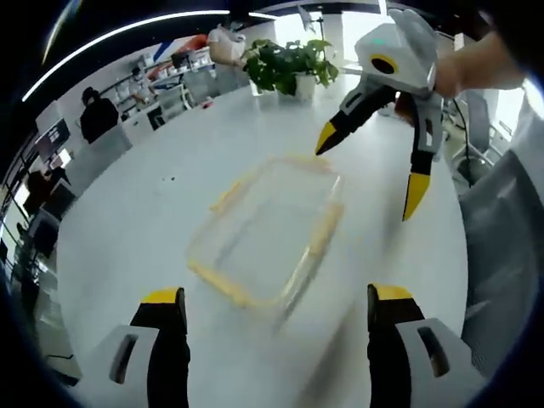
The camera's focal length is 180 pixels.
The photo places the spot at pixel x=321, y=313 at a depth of 16.0 centimeters.
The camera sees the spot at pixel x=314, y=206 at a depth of 26.0 centimeters.
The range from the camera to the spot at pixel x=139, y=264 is 21.7 centimeters.
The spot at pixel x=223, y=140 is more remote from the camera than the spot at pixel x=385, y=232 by 24.1 centimeters.
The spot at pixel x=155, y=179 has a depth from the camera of 37.6 centimeters.
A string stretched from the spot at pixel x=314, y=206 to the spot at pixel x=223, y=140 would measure 32.8 centimeters.
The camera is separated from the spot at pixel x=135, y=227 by 27.4 centimeters.
